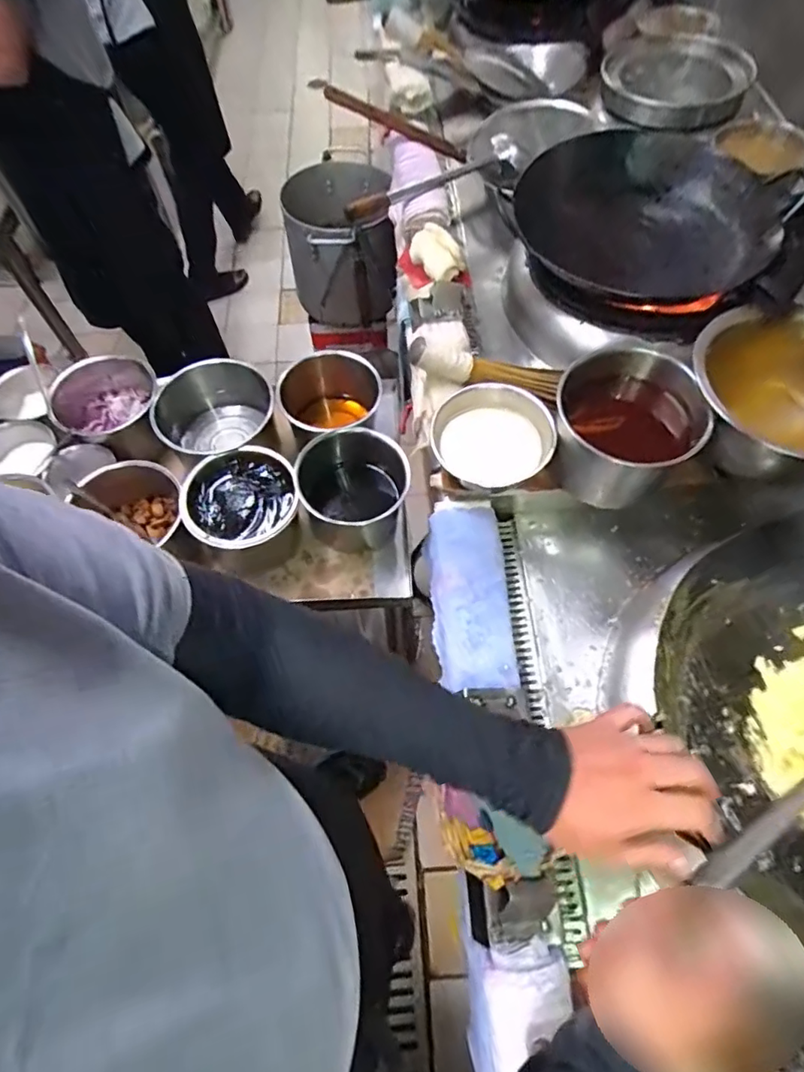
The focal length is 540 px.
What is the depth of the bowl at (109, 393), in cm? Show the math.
Endpoints: (49, 395), (154, 395)
True size ≈ 17.1 cm
Size in the image = 154 − 49 = 105 px
Distance from the camera = focal length × true size ÷ size in the image = 540 × 17.1 ÷ 105 = 87.9 cm
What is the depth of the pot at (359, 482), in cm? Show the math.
Endpoints: (296, 476), (408, 476)
True size ≈ 16.7 cm
Size in the image = 408 − 296 = 112 px
Distance from the camera = focal length × true size ÷ size in the image = 540 × 16.7 ÷ 112 = 80.5 cm
